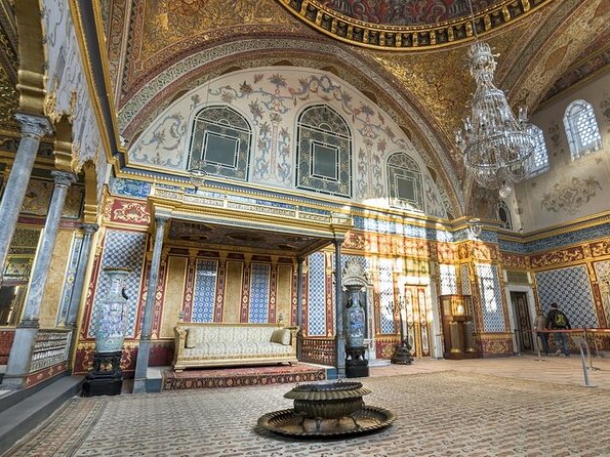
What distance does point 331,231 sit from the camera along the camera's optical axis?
7646 millimetres

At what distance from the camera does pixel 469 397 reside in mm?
4872

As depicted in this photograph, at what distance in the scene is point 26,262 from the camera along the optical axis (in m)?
6.69

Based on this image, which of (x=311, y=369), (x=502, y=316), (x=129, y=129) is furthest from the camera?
(x=502, y=316)

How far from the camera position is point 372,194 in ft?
36.9

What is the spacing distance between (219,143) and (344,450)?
8226 mm

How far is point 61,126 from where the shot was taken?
175 inches

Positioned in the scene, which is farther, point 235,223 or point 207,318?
point 207,318

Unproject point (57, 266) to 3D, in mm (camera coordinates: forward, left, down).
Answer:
(6931, 5063, 786)

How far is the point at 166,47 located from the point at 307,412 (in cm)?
887

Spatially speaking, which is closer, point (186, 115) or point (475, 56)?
point (475, 56)

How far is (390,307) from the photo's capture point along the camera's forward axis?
10.5m

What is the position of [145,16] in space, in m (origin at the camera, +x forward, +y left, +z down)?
(7.73, 3.66, -4.85)

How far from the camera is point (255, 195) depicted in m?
9.32

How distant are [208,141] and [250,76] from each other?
2611 millimetres

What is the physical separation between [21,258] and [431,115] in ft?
40.7

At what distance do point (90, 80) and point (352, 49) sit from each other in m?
7.99

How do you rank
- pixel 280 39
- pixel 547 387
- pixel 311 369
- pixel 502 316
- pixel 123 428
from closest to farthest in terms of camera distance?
pixel 123 428, pixel 547 387, pixel 311 369, pixel 280 39, pixel 502 316

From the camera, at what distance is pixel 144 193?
8.29 metres

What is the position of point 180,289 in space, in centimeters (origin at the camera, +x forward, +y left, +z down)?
(806, 296, 145)

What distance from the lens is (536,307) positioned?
524 inches

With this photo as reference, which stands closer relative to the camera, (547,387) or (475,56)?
(547,387)

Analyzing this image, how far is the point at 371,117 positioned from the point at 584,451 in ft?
36.0
